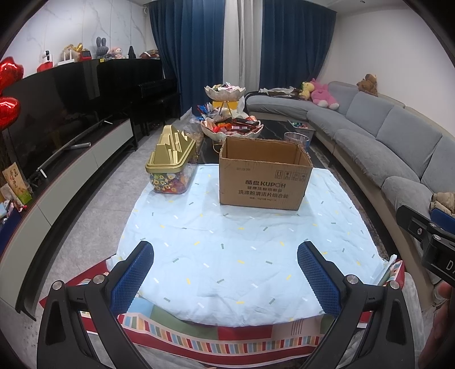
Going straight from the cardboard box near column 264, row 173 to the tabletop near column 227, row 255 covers 21.2 cm.
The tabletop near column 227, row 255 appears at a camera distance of 37.4 cm.
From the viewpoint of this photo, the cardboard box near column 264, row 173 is 41.4 cm away.
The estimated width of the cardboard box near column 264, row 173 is 22.9 cm.
